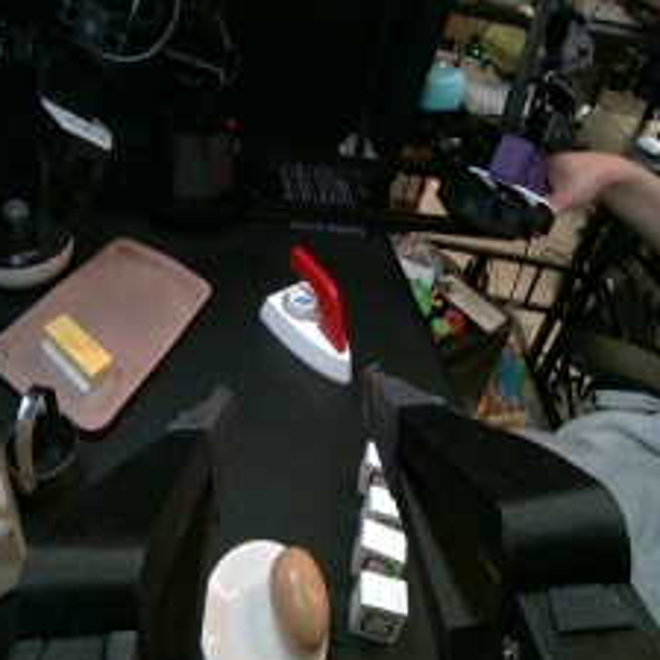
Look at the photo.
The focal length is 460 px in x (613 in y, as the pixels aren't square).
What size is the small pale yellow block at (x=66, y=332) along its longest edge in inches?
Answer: ~2.7 inches.
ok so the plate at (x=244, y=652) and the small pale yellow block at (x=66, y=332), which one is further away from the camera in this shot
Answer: The small pale yellow block.
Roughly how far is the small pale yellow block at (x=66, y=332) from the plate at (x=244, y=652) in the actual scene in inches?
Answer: ~10.6 inches.
